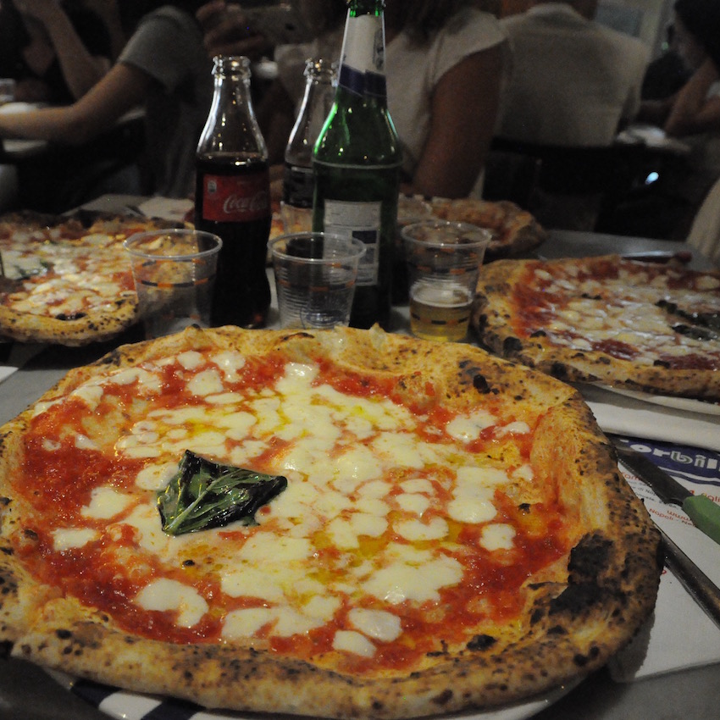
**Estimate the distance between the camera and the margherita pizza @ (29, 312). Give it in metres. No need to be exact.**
Close to 0.68 m.

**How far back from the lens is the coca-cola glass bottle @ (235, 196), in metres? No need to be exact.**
0.66 m or so.

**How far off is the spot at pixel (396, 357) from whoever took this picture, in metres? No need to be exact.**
Around 0.60 m.

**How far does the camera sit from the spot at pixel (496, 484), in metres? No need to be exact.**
Roughly 0.50 m from the viewpoint.

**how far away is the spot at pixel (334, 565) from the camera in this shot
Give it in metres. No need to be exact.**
About 0.44 m from the camera.

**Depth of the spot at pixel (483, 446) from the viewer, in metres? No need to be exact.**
It's about 0.53 m away.

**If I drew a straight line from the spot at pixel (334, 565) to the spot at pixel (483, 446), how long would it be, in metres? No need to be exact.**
I'd say 0.14 m.

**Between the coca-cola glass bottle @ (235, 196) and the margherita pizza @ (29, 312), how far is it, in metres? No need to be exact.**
0.19 m or so.

